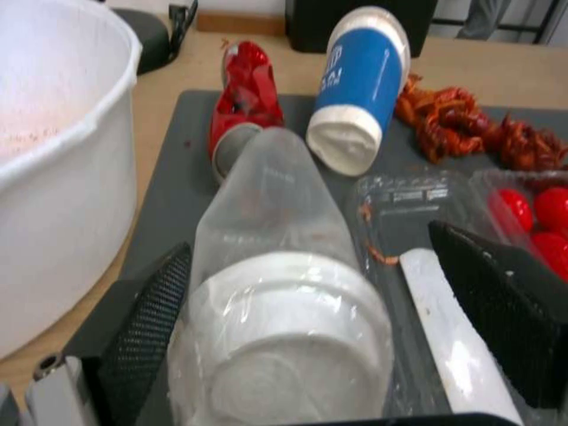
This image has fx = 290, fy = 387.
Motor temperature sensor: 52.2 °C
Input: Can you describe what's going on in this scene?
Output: A gripper with dark fingers is over a table with a gray mat, close to a clear plastic item with a white round part. Around it are a crushed red can, a blue and white cup, some reddish food scraps, and a clear plastic container with round red items. A large white tub sits on the left.
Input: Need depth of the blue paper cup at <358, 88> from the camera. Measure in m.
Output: 0.255 m
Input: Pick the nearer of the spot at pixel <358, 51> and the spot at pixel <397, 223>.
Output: the spot at pixel <397, 223>
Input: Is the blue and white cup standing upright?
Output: No, it's lying on its side.
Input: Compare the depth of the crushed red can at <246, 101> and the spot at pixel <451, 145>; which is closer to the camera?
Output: the crushed red can at <246, 101>
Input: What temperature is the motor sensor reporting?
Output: The motor temperature sensor reads 52.2 °C.
